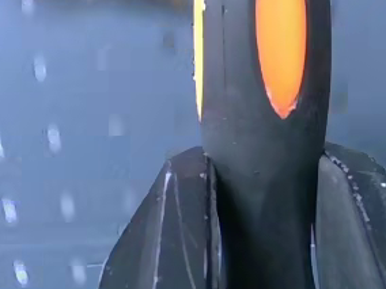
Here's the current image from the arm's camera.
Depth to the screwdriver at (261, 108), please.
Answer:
around 8.4 centimetres
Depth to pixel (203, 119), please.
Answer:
around 9.1 centimetres
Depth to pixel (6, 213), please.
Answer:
around 19.1 centimetres
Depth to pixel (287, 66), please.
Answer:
around 8.4 centimetres
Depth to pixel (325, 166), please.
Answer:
around 8.7 centimetres
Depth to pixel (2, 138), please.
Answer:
around 18.4 centimetres
